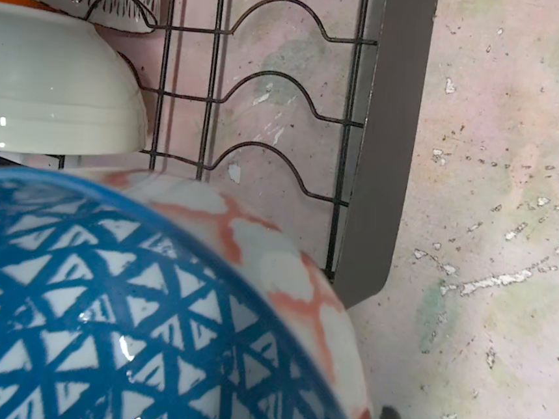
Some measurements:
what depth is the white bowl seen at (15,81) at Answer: It's 218 millimetres away.
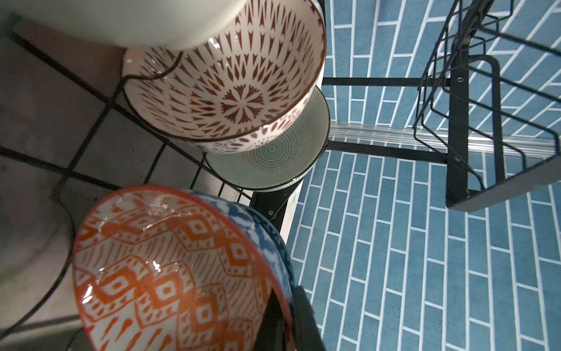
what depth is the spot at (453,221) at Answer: It's 496 millimetres away.
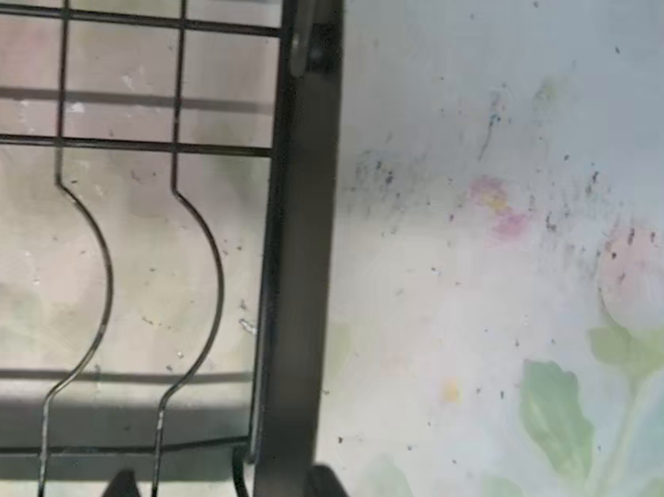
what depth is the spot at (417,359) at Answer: It's 225 millimetres away.
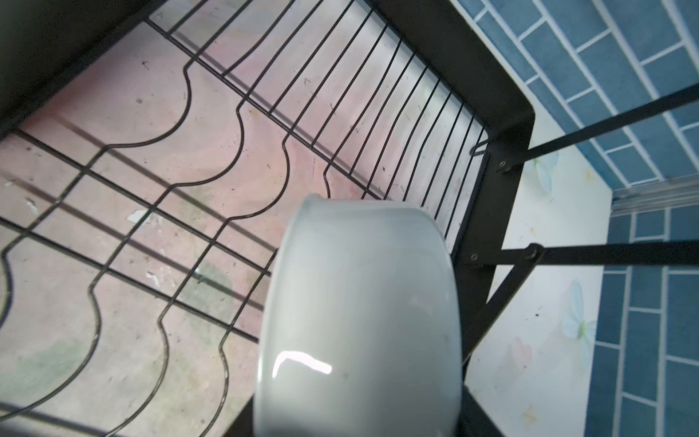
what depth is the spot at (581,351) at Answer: It's 349 millimetres away.
